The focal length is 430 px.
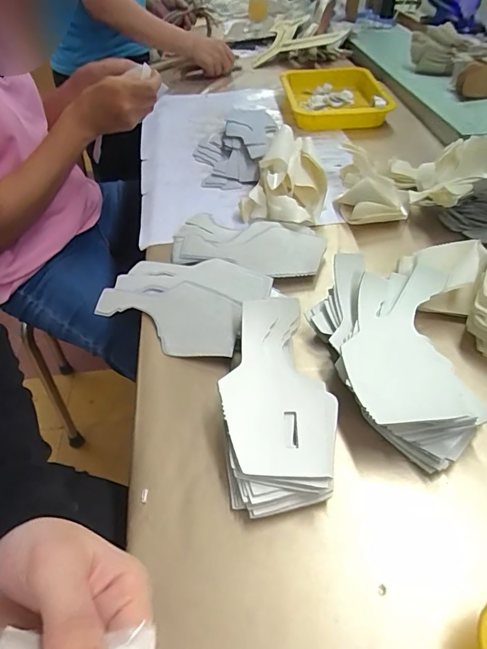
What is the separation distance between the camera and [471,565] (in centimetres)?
32.0

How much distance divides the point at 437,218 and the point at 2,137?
0.65m

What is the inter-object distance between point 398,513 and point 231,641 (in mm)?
157

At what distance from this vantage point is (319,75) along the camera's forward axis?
0.92 metres

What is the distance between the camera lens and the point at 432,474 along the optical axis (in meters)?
0.36

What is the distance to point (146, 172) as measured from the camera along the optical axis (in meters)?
0.76

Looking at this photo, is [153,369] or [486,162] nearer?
[153,369]

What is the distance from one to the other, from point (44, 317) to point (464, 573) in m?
0.72

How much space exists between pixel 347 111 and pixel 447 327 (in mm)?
512

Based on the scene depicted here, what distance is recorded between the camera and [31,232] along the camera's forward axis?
74.9 cm

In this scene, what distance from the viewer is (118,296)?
20.16 inches

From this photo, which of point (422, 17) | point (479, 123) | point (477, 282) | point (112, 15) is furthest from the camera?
point (422, 17)

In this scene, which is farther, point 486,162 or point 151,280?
point 486,162

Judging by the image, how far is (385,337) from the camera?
42.6 cm

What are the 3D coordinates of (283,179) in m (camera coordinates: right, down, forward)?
(0.059, -0.210, 0.626)

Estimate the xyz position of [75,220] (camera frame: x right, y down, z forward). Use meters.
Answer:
(-0.302, -0.188, 0.779)

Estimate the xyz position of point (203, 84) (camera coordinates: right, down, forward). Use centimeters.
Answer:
(-9.2, -54.7, 98.3)

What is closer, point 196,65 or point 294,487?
point 294,487

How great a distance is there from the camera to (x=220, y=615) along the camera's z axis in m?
0.30

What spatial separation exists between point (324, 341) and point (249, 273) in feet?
0.43

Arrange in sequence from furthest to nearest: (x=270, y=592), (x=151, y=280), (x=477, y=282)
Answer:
(x=151, y=280) > (x=477, y=282) > (x=270, y=592)

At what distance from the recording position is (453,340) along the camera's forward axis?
1.503ft

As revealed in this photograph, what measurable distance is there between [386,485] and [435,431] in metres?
0.06
